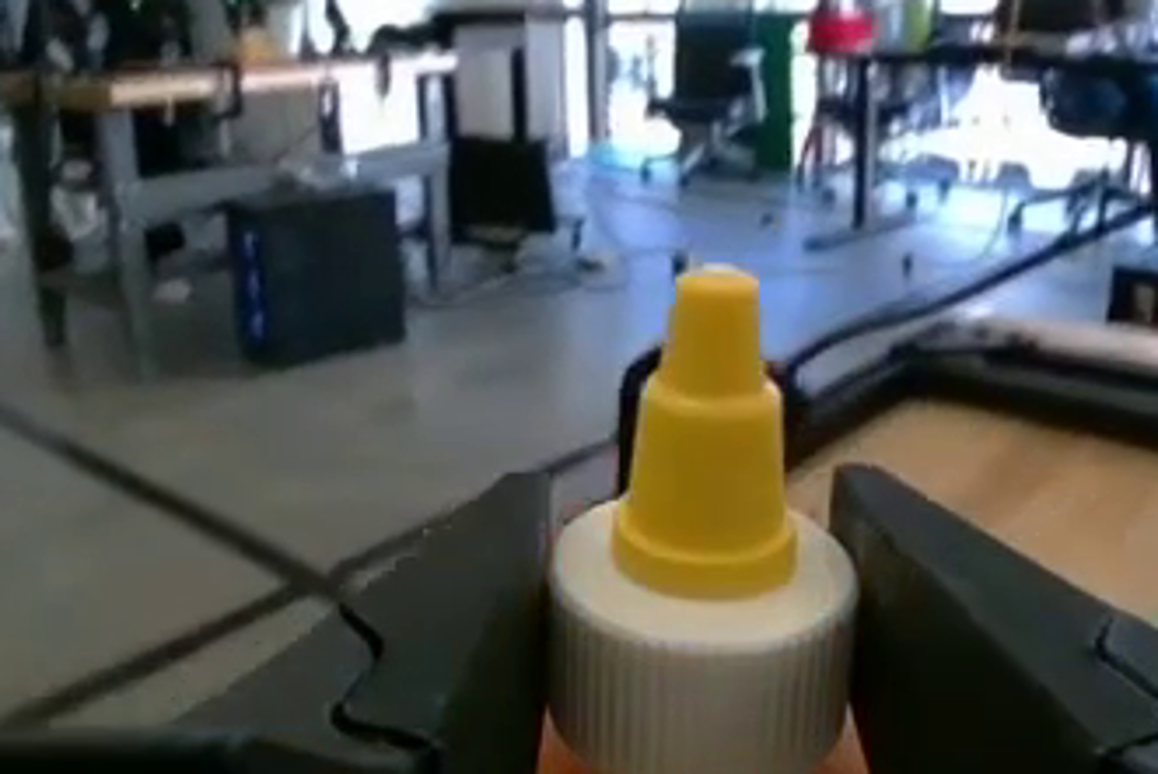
Q1. To move the narrow white cap at (x=697, y=681) onto the spot where the yellow nozzle at (x=704, y=530) is, which way and how far in camera left/right, up/down and forward/back? [centimetres]
A1. right: 0.1 cm, then up: 1.0 cm, then forward: 0.5 cm

Q2. Does the yellow nozzle at (x=704, y=530) measure over 2.2 cm across?
[a] No
[b] Yes
A2. a

